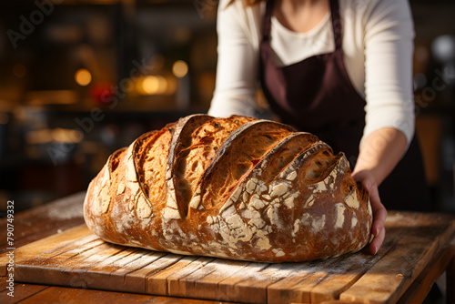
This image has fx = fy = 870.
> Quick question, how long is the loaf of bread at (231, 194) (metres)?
About 0.45 m
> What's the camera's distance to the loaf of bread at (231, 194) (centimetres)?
About 137 cm
